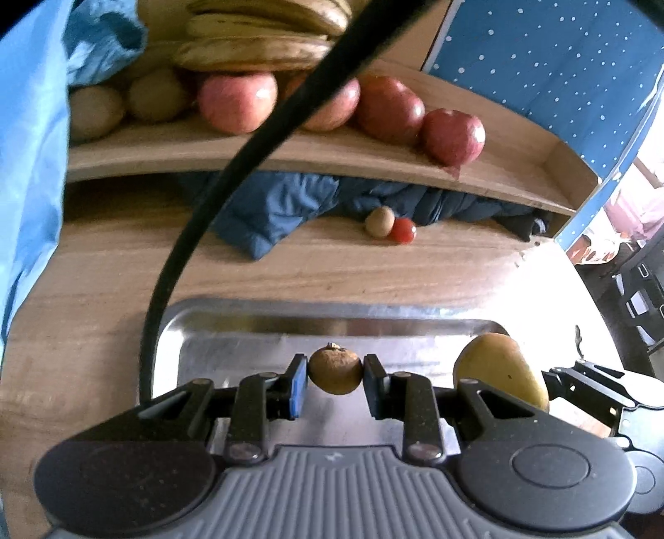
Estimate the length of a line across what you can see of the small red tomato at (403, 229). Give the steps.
Physical size ≈ 2.6 cm
Edge pixels: (399, 243), (408, 218)
Size in the image = √((408 - 399)² + (243 - 218)²) = 27 px
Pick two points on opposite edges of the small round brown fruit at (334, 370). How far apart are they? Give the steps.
Physical size ≈ 2.2 cm
Edge pixels: (325, 391), (345, 348)
Size in the image = √((345 - 325)² + (391 - 348)²) = 47 px
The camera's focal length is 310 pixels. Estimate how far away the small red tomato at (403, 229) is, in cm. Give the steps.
Distance = focal length × physical size / size in the image = 310 × 2.6 / 27 = 29.9 cm
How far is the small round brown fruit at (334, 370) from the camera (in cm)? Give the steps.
Distance = focal length × physical size / size in the image = 310 × 2.2 / 47 = 14.5 cm
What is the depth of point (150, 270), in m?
0.208
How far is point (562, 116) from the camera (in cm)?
33.5
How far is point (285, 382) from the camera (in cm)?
10.2
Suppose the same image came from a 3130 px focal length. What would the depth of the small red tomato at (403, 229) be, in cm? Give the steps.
Distance = focal length × physical size / size in the image = 3130 × 2.6 / 27 = 301.4 cm
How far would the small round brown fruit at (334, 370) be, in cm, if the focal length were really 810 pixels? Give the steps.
Distance = focal length × physical size / size in the image = 810 × 2.2 / 47 = 37.9 cm
